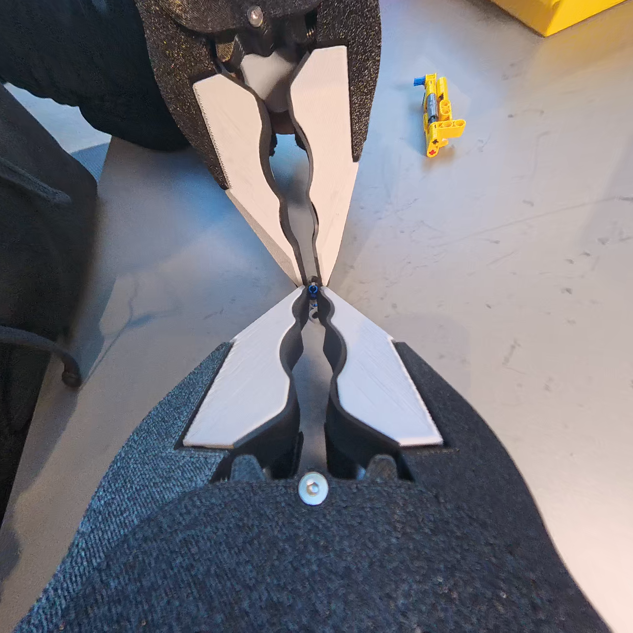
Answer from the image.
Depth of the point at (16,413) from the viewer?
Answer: 17.3 centimeters
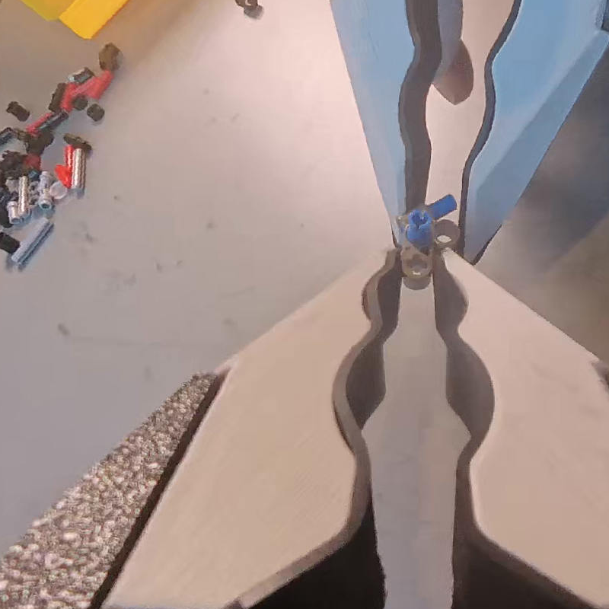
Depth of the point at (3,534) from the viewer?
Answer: 25.0 centimeters
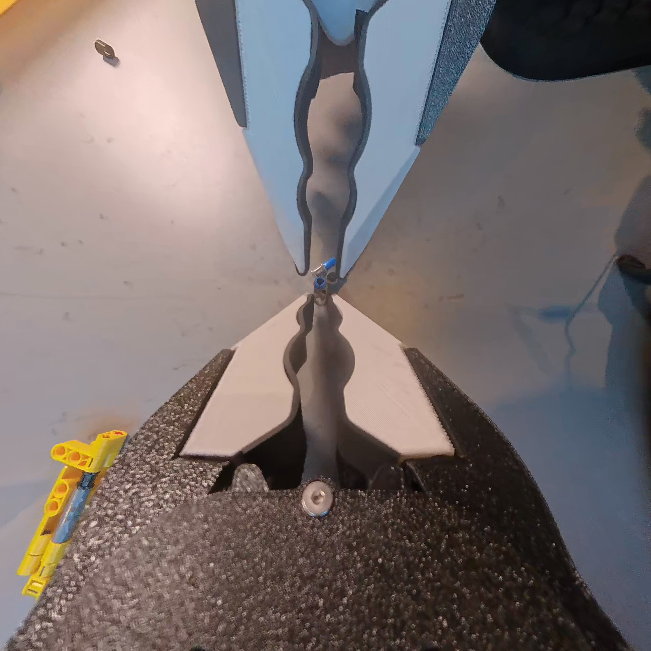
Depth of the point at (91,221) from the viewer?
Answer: 16.8 centimeters
